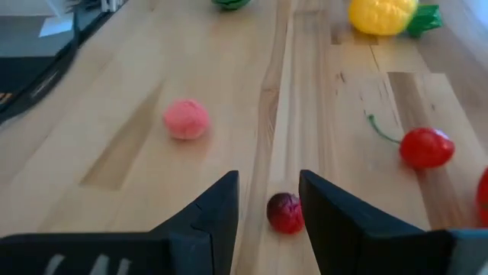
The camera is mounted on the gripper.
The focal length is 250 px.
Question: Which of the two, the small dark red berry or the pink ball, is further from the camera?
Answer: pink ball

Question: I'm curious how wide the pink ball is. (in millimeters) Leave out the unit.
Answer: 30

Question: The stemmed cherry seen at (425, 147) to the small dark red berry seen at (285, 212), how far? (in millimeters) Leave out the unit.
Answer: 88

